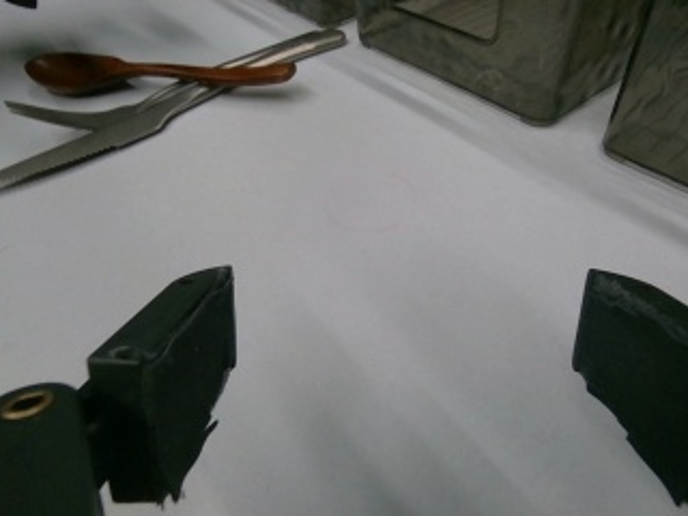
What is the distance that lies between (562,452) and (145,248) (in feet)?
0.559

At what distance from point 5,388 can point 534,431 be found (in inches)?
6.71

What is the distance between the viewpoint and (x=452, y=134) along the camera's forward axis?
0.227 m

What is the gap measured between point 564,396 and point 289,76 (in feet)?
0.683

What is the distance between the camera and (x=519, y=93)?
0.732 feet

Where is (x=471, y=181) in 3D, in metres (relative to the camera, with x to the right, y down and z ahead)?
(0.056, -0.033, 0.201)

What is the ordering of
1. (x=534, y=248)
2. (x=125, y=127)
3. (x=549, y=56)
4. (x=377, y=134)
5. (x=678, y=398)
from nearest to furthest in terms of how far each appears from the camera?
(x=678, y=398), (x=534, y=248), (x=549, y=56), (x=377, y=134), (x=125, y=127)

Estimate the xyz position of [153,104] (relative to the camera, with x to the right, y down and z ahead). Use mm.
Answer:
(-111, -90, 277)

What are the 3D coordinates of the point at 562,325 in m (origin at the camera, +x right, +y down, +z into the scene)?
(0.070, 0.022, 0.148)

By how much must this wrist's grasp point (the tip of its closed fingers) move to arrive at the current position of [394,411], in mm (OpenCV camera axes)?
(3, 39, 25)

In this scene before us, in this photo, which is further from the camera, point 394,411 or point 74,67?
point 74,67

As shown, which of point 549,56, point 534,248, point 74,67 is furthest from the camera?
point 74,67

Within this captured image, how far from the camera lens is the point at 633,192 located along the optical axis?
0.185m

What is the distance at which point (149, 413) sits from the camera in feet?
0.208

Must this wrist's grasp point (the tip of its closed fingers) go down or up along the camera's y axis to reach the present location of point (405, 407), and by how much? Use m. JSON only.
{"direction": "down", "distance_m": 0.038}

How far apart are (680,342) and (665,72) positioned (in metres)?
0.148

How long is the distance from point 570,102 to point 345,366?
172 mm

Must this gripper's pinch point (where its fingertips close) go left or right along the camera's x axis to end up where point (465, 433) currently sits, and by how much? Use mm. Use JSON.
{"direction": "right", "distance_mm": 22}

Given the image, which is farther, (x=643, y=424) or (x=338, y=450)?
(x=338, y=450)

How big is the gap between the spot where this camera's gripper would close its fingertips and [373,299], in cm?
5.4

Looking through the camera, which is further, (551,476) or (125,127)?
(125,127)

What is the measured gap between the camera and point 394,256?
17.8 cm

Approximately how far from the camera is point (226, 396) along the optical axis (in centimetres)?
14.7

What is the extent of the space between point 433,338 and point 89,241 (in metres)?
0.154

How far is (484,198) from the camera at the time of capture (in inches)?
7.58

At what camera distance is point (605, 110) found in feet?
0.740

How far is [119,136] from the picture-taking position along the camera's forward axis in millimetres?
253
